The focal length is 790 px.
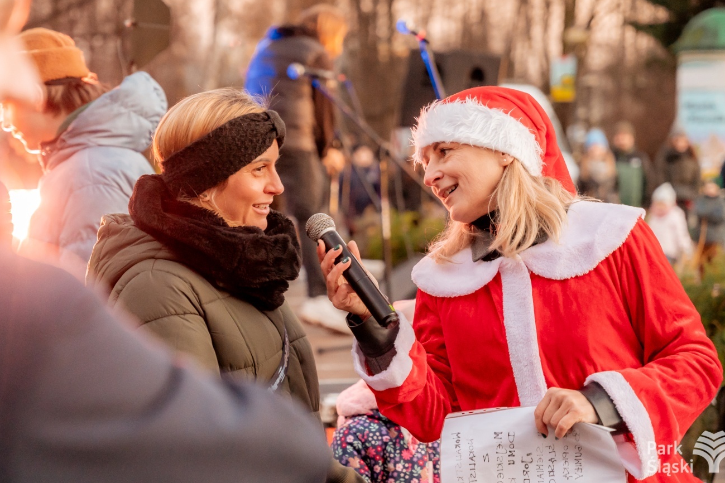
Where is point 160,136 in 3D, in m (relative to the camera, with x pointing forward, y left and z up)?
(2.28, 0.58, 0.30)

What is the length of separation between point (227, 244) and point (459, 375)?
766mm

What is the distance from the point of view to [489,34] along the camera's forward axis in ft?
98.4

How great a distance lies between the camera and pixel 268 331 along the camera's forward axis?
2179mm

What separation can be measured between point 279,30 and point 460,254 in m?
4.80

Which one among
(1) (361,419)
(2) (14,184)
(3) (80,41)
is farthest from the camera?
(3) (80,41)

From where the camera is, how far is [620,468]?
194cm

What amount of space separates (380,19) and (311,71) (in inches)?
818

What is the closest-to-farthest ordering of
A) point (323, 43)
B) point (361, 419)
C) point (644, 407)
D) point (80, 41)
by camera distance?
point (644, 407)
point (361, 419)
point (323, 43)
point (80, 41)

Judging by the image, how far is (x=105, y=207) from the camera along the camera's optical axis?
3338mm

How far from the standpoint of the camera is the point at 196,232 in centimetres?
210

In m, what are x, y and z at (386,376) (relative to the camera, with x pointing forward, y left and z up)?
(2.11, -0.06, -0.36)

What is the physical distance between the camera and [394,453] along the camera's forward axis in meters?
3.22

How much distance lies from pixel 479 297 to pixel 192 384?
5.33ft

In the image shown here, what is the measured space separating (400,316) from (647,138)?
1535 inches

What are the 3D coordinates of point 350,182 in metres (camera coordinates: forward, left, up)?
(14.40, 0.22, 1.09)

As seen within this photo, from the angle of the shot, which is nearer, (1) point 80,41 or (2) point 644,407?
(2) point 644,407

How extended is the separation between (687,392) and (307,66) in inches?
201

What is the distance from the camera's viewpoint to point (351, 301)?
2.08 m

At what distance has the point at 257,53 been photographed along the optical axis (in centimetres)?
681

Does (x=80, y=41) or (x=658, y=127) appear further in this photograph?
(x=658, y=127)

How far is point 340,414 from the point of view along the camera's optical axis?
11.2ft

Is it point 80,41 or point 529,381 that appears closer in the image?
point 529,381
